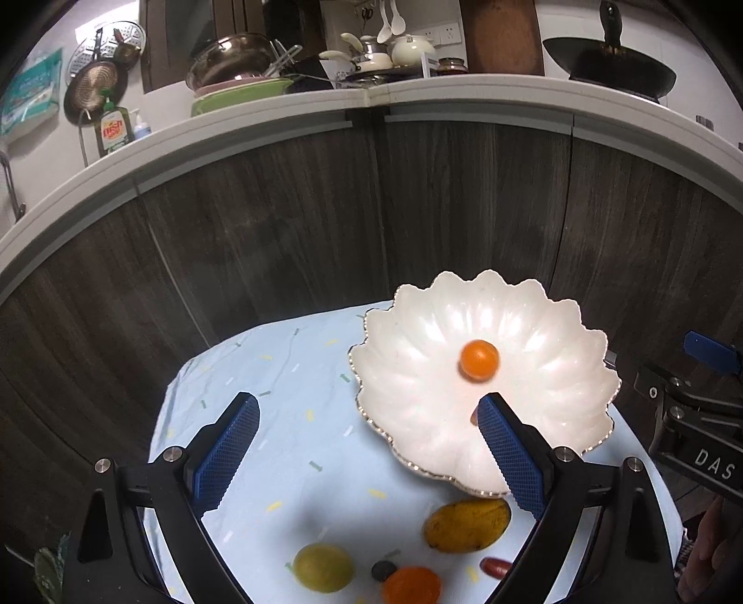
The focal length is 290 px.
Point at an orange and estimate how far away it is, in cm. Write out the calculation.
Location: (479, 359)
Endpoints: (479, 339), (479, 383)
Size in the image = 383 - 339 = 44 px
Actual size ≈ 4.7 cm
Distance = focal length * actual size / size in the image = 290 * 4.7 / 44 = 31.0 cm
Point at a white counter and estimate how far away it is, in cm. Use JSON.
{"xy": [279, 116], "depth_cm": 35.0}
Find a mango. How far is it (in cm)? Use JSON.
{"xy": [467, 525], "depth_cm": 16.6}
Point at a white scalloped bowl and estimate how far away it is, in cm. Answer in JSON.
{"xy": [418, 372], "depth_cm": 32.7}
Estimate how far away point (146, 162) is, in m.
0.25
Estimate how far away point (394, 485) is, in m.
0.23
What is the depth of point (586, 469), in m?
0.06
